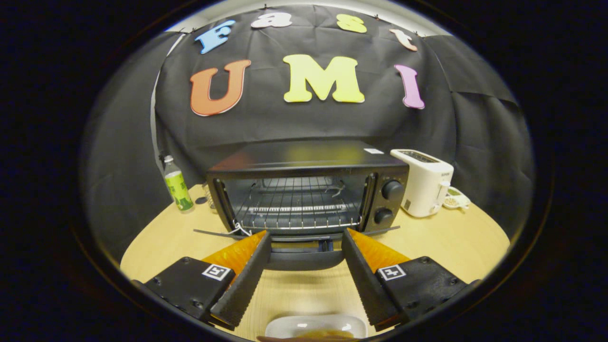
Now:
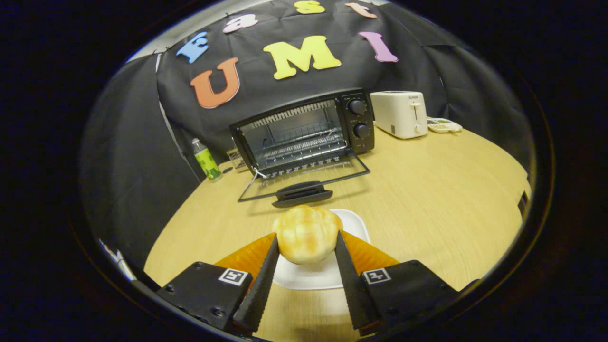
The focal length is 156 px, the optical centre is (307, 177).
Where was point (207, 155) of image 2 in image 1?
[179, 181]
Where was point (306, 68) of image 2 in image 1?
[323, 96]
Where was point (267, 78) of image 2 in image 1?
[275, 96]
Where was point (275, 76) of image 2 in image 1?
[286, 96]
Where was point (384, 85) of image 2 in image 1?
[401, 135]
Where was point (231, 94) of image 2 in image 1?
[228, 105]
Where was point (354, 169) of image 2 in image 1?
hidden
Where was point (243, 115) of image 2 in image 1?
[234, 138]
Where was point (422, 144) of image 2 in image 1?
[431, 225]
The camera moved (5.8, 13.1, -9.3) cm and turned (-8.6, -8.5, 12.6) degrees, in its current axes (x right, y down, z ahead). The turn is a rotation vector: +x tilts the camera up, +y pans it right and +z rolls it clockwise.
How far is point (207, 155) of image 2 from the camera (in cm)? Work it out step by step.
Same point in image 1: (179, 181)
Lens distortion: too large to triangulate
Depth ≈ 49.0 cm
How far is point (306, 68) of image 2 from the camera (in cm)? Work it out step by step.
Same point in image 1: (323, 96)
Lens distortion: too large to triangulate
Depth ≈ 57.1 cm
